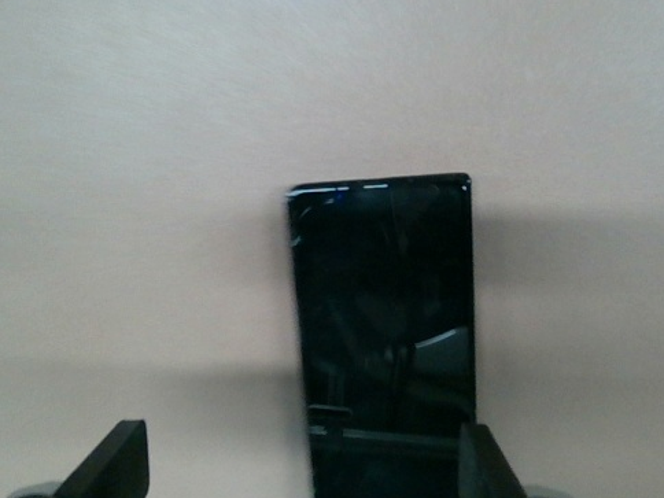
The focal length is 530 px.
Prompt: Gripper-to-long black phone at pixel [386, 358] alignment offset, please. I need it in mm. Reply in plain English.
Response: Centering the claw on the long black phone at pixel [386, 358] means moving it 28 millimeters to the right and 8 millimeters up.

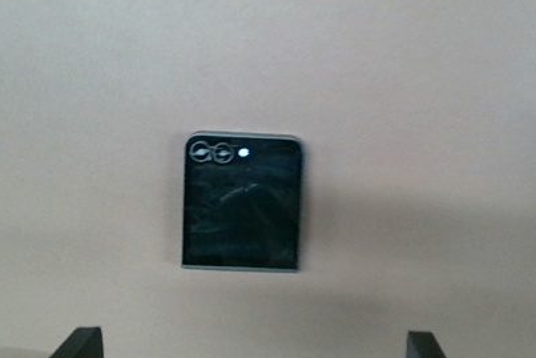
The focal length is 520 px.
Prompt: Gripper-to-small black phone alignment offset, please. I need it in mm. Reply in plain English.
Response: Centering the claw on the small black phone means moving it 19 millimeters to the left and 14 millimeters up.

